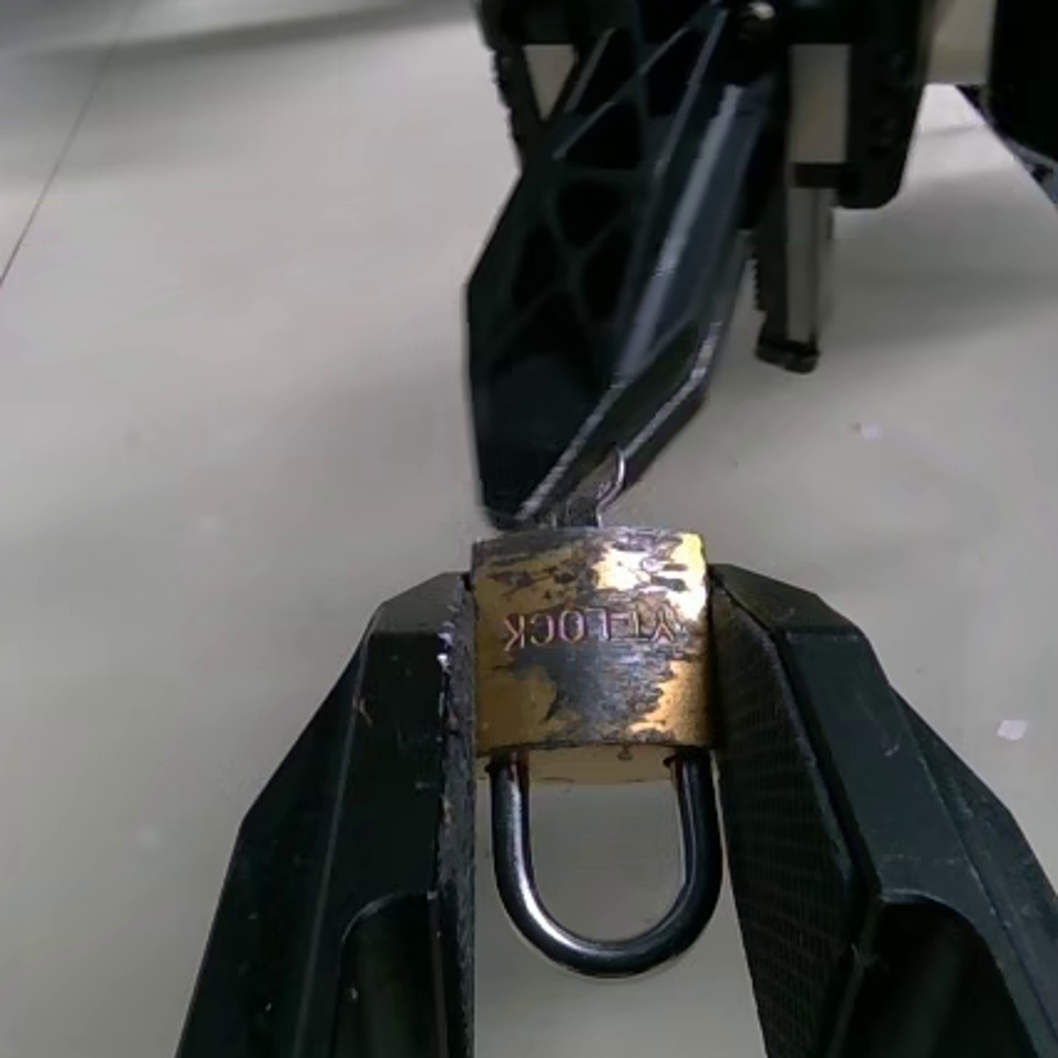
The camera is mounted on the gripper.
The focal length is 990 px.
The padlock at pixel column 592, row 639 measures 0.020 m across.
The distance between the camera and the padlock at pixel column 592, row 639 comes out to 0.091 m.
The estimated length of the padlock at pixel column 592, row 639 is 0.040 m.
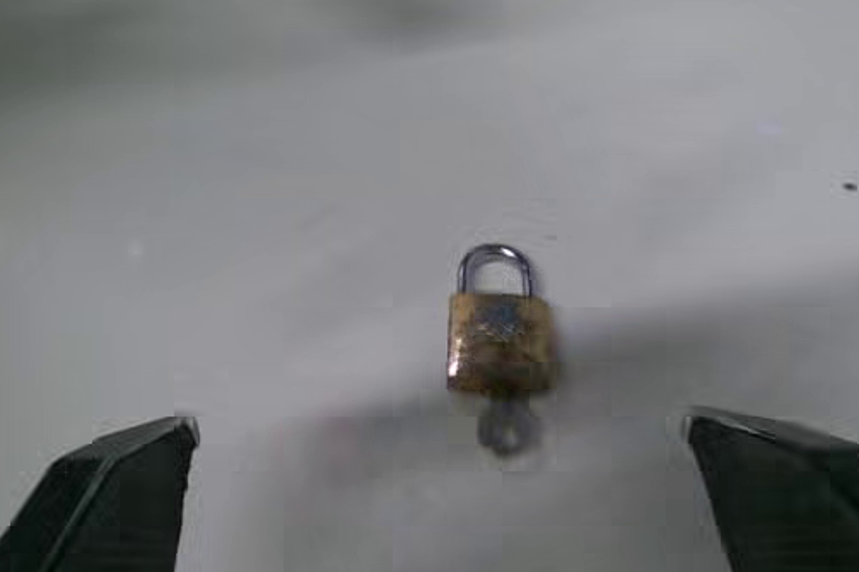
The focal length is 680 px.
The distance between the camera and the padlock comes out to 0.151 m.
